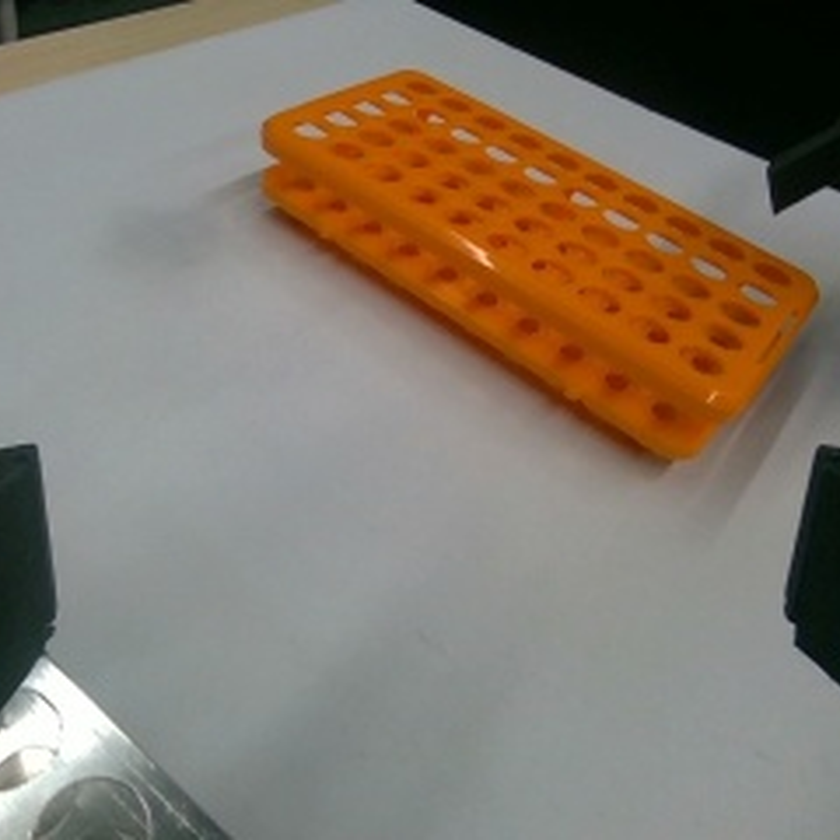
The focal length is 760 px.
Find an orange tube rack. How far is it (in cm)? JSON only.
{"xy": [631, 302], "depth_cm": 30.3}
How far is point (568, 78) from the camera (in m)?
0.572
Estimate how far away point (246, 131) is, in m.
0.440
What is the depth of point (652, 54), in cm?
75.5
